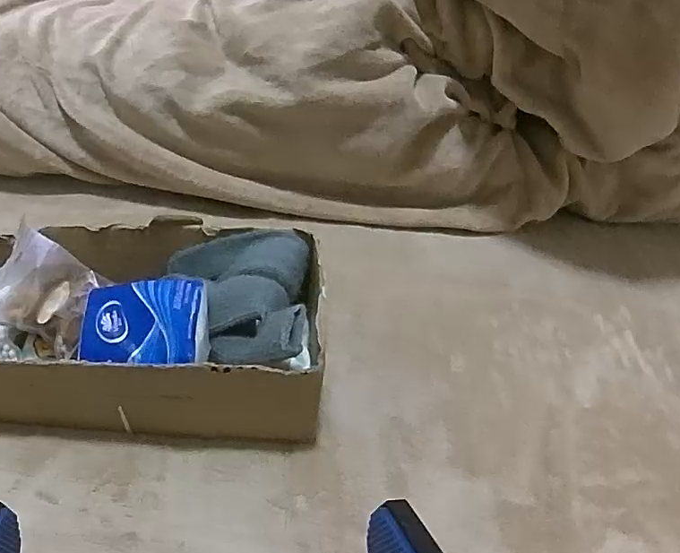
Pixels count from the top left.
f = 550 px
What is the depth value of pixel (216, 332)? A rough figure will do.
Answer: 0.29 metres, roughly.
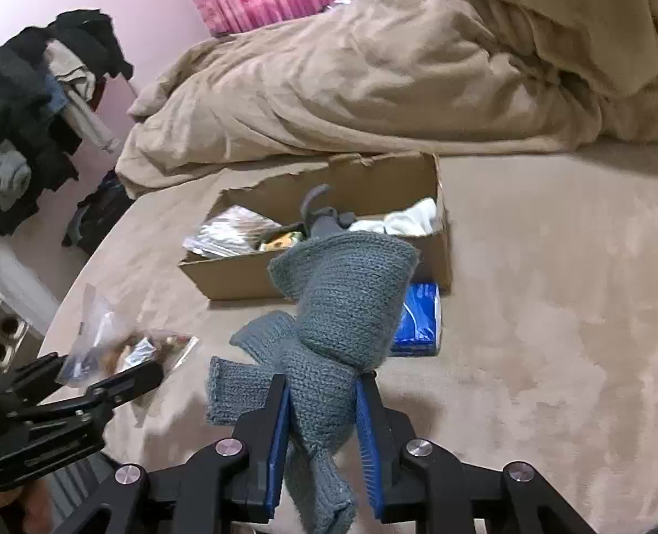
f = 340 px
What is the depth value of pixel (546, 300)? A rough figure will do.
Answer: 0.24 metres, roughly.
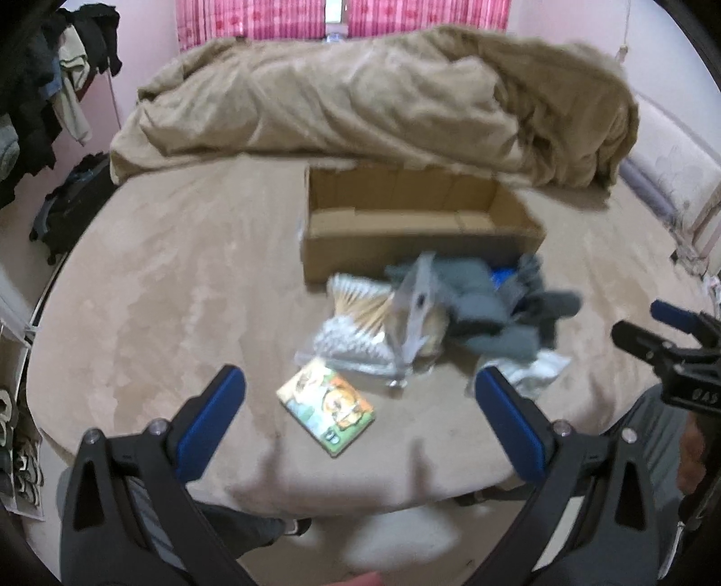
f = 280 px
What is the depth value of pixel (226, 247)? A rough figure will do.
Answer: 0.29 metres, roughly.
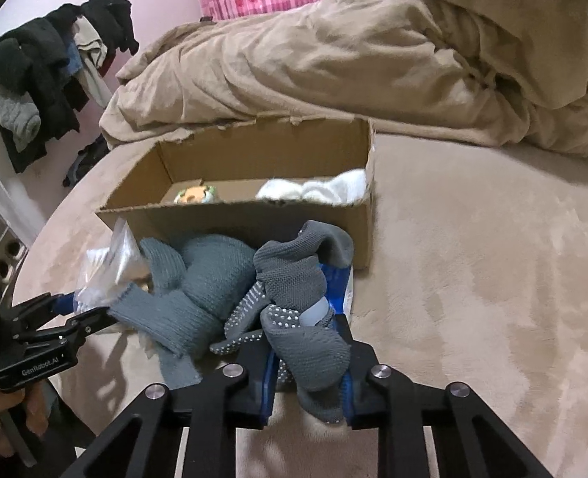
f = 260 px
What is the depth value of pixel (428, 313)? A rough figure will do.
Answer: 0.16 metres, roughly.
